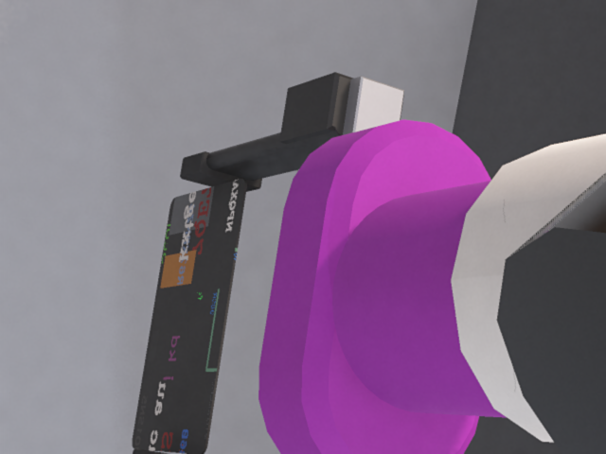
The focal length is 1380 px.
camera depth of the surface at (x=328, y=412) (m): 0.32
the surface at (x=242, y=281) or the card at (x=189, y=320) in front: card at (x=189, y=320)
the surface at (x=149, y=283) camera range (m): 1.66
camera range to the surface at (x=483, y=308) (m): 0.26
distance camera to the surface at (x=355, y=214) (m): 0.33
camera depth of the surface at (x=546, y=204) (m): 0.25
the surface at (x=431, y=432) depth (m): 0.33
